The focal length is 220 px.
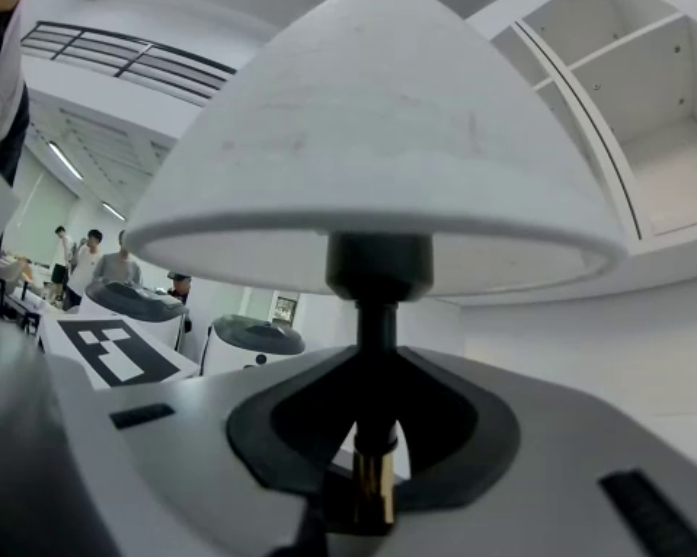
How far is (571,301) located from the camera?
0.309 metres

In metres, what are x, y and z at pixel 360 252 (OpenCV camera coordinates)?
(0.005, -0.011, 0.091)

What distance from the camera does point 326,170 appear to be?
0.146 feet

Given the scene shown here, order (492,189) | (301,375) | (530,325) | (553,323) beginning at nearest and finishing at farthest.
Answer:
(492,189)
(301,375)
(553,323)
(530,325)

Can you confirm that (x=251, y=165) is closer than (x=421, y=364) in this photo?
Yes

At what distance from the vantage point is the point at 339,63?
51 mm

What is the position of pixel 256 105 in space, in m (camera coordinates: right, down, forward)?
(-0.029, -0.051, 0.052)

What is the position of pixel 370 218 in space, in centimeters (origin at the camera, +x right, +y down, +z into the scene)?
(0.4, -1.2, 4.3)

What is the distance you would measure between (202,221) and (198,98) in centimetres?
340.9

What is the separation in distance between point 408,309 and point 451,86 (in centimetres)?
42.7

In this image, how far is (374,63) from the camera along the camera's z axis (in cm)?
5.0

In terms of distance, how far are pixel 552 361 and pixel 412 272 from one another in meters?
0.471

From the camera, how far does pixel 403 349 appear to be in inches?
4.16

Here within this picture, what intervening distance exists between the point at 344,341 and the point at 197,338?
1395 mm

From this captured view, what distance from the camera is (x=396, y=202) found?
0.042 meters

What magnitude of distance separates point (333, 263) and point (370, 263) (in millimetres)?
18

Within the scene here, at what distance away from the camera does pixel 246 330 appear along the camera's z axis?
1.069 m

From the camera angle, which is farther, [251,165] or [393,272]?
[393,272]

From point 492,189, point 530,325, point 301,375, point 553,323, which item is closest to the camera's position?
point 492,189

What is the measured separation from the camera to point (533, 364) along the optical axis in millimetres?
358

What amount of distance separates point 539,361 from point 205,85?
3823 millimetres

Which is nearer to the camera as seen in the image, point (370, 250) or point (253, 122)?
point (253, 122)

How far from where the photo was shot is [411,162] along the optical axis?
1.70 inches
